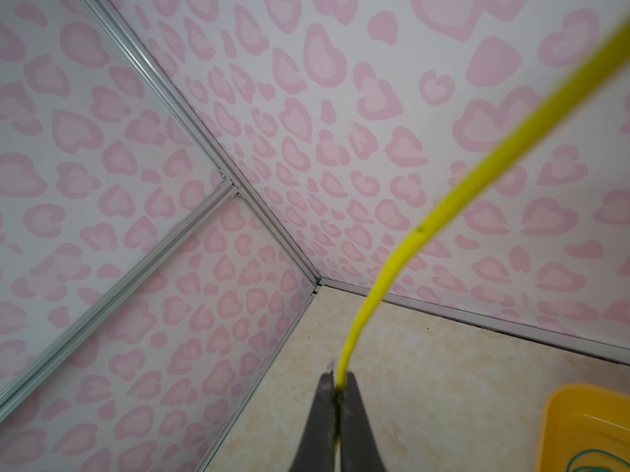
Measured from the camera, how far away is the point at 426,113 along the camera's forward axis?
326 mm

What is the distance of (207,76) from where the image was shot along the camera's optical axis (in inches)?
20.88

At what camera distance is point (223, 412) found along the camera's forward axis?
2.455ft

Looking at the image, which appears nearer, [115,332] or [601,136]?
[601,136]

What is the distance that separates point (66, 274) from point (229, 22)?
52.2cm

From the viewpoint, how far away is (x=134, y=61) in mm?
571

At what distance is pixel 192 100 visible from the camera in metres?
0.613

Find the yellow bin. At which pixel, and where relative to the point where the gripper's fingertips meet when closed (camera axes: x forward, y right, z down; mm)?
(614, 400), offset (201, 363, 139)

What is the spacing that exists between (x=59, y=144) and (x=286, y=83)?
441 millimetres

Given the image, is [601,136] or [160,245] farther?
[160,245]

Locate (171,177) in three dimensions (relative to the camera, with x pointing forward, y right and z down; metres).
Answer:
(0.641, -0.329, -0.127)

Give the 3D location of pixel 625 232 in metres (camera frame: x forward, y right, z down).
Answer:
(0.273, 0.354, -0.004)

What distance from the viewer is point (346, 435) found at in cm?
6.6

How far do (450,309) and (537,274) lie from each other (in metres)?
0.211

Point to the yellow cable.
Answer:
(450, 205)

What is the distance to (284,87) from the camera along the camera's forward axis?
1.433 ft

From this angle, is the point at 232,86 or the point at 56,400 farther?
the point at 56,400

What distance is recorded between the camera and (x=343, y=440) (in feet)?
0.212

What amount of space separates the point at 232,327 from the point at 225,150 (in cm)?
44.5
